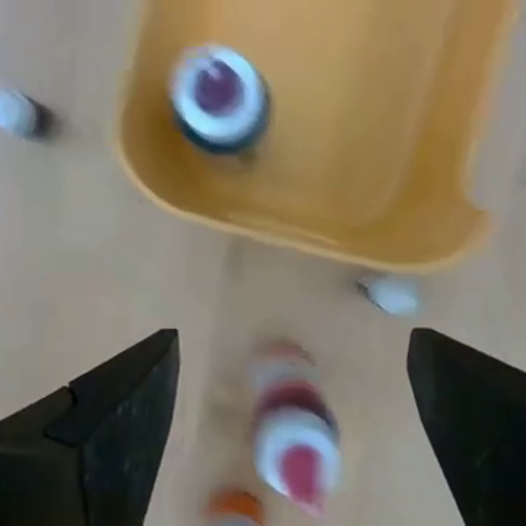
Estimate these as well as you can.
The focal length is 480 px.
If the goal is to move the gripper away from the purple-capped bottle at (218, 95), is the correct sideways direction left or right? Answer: Right.
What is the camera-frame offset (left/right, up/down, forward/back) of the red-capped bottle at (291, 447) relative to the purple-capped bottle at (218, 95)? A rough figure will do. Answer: Right: 2 cm, then down: 12 cm, then forward: 2 cm.
